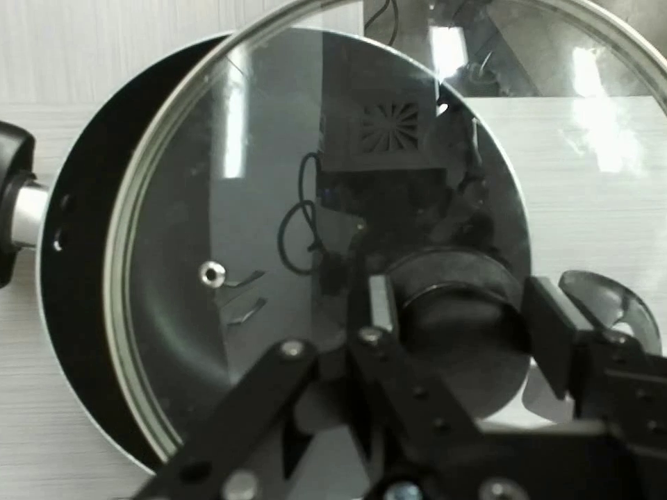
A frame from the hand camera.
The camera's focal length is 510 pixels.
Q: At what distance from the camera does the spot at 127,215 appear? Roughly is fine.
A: 193 mm.
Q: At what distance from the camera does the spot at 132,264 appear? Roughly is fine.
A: 196 mm.
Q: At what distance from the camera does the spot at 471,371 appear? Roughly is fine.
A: 150 mm.
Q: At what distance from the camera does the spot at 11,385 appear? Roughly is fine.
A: 383 mm.
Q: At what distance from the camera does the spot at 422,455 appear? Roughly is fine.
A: 82 mm.
